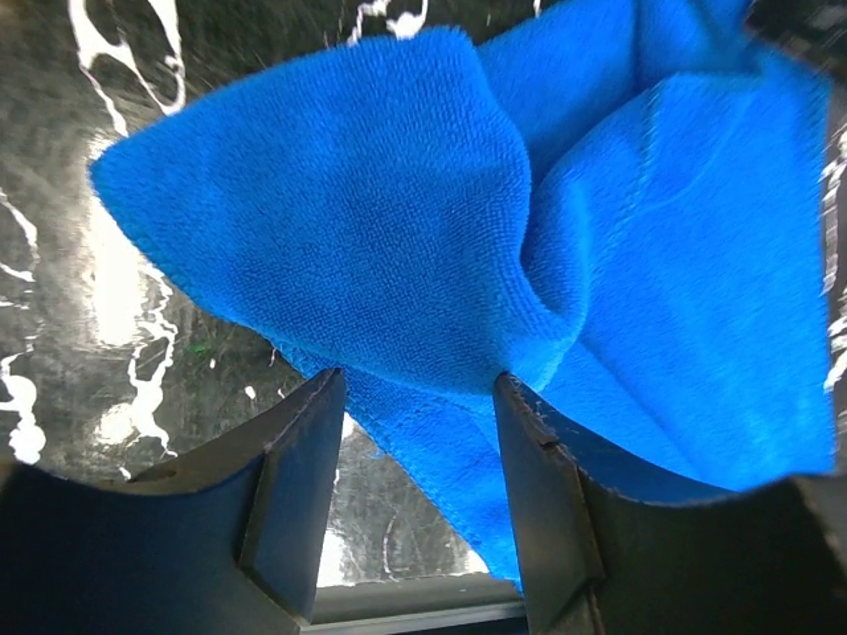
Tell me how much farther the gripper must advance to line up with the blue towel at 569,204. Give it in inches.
roughly 1.4 inches
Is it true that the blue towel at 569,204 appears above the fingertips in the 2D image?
yes
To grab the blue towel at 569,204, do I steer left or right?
right
